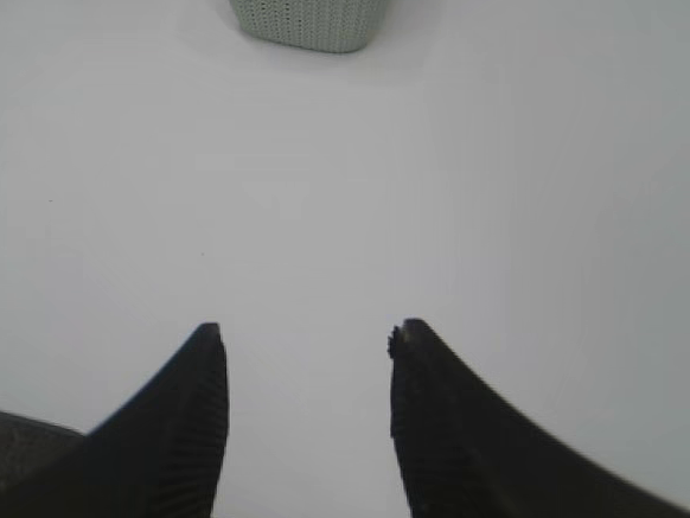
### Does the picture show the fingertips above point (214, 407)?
Yes.

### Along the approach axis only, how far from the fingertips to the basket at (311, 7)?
Around 391 mm.

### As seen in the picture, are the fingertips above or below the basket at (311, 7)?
Below.

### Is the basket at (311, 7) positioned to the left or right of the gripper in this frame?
Right.

